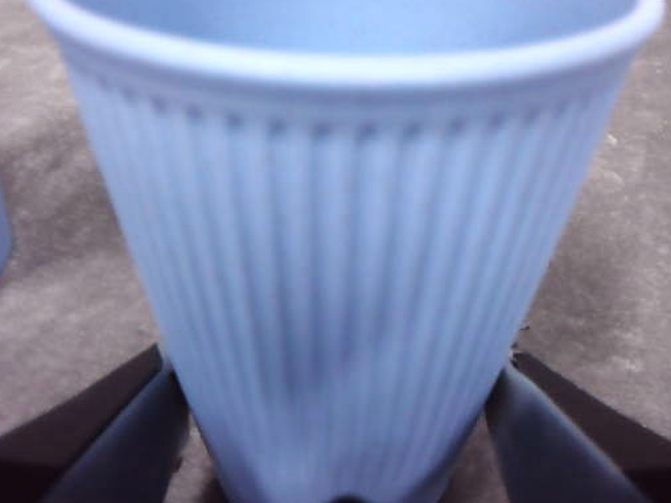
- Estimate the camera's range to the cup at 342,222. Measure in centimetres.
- 6.0 centimetres
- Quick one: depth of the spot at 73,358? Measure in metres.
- 0.164 metres
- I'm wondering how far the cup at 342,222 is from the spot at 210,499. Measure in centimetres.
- 10.2 centimetres
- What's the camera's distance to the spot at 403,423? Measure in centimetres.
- 8.8 centimetres
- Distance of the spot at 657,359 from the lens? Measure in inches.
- 6.6 inches
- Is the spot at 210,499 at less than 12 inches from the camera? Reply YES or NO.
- YES
